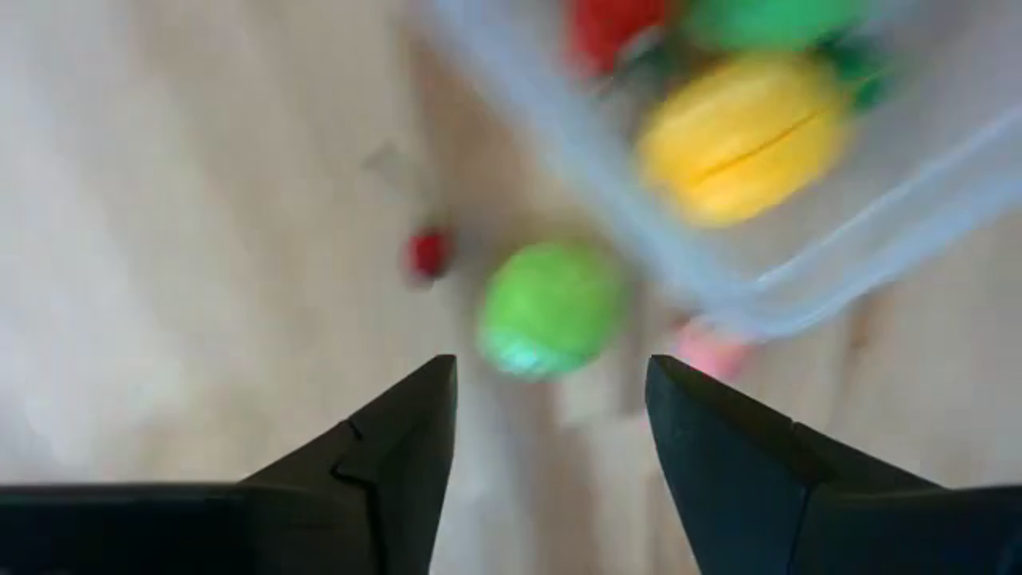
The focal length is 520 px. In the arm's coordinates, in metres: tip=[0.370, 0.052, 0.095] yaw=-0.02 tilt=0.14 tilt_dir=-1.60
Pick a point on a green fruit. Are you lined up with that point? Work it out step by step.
Green fruit: pixel (550, 307)
Where the gripper would land: (542, 212)
Error right in the image ≈ 0.001 m
Error up in the image ≈ -0.023 m
Image right, in the arm's axes = (cos(yaw), sin(yaw)) = (cos(-0.02), sin(-0.02)) = (1.000, -0.020)
Image up, in the arm's axes = (-sin(yaw), cos(yaw)) = (0.020, 1.000)
Move = error right * image right + error up * image up = 0.001 * (1.000, -0.020) + (-0.023) * (0.020, 1.000) = (0.001, -0.023) m
Target = tip + move = (0.370, 0.052) + (0.001, -0.023) = (0.371, 0.029) m
Length of the move = sqrt(0.001^2 + (-0.023)^2) = 0.023 m
Lined up (within 0.02 m)? 0.023 >= 0.02, so no
